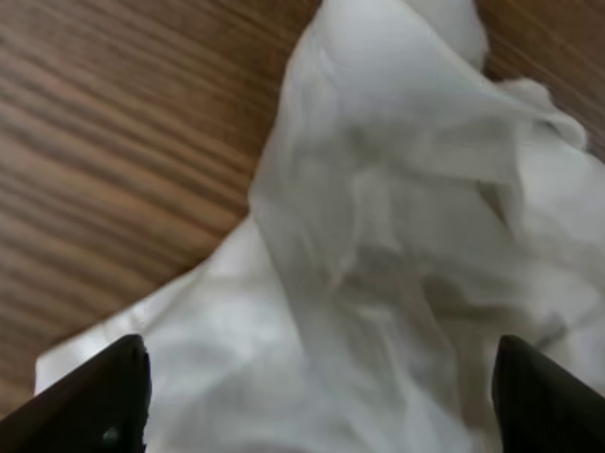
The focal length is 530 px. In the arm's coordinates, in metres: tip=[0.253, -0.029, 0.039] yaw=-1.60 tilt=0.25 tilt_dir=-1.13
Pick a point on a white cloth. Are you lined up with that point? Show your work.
White cloth: at (442, 232)
Spot straight below the gripper: (288, 259)
Error right in the picture ≈ 0.041 m
Error up in the picture ≈ 0.003 m
Picture right, in the arm's axes = (cos(yaw), sin(yaw)) = (cos(-1.60), sin(-1.60)) = (-0.029, -1.000)
Picture up, in the arm's axes = (-sin(yaw), cos(yaw)) = (1.000, -0.029)
Move = error right × picture right + error up × picture up = 0.041 × (-0.029, -1.000) + 0.003 × (1.000, -0.029) = (0.002, -0.041) m
Goal = tip + move = (0.253, -0.029) + (0.002, -0.041) = (0.255, -0.070) m
Distance to move = √(0.002² + (-0.041)²) = 0.041 m
Lined up (within 0.02 m)? 0.041 ≥ 0.02, so no
